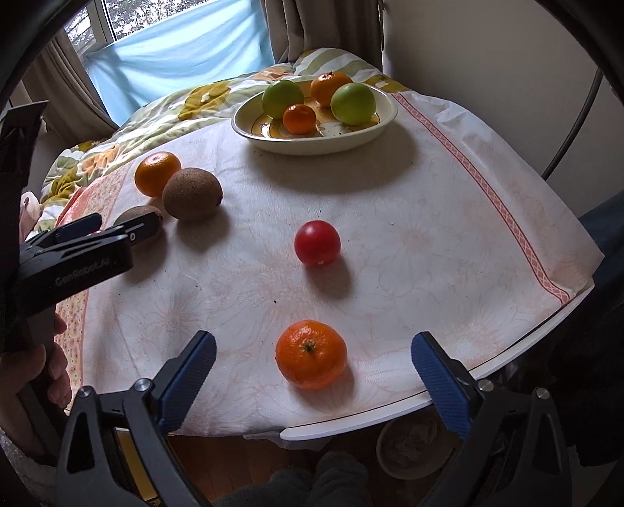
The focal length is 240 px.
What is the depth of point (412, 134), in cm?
24.1
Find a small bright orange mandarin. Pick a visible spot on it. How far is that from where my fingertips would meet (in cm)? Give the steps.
Where the fingertips would meet: at (314, 332), depth ≈ 12.9 cm
Small bright orange mandarin: at (311, 354), depth ≈ 11.1 cm
Forward = object depth - fingertip depth = 11.1 - 12.9 = -1.8 cm
Right of the fingertips ≈ -0.2 cm
Down from the fingertips ≈ 0.6 cm
Distance = √(forward² + right² + down²) = √((-1.8)² + (-0.2)² + 0.6²) = 1.9 cm
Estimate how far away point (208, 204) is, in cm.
18.2
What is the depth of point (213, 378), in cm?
13.5
